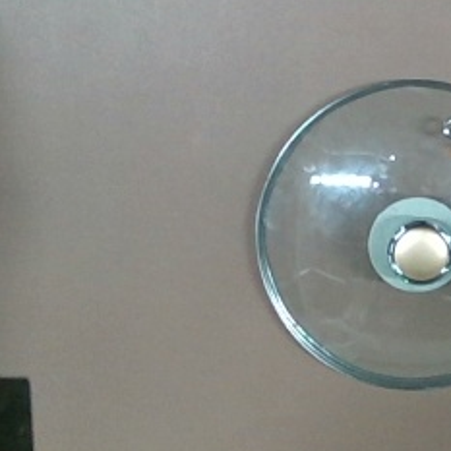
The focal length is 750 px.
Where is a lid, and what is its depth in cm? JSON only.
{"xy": [417, 211], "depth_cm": 54.2}
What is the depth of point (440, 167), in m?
0.568
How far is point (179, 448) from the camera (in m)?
0.603
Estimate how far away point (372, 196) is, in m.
0.573
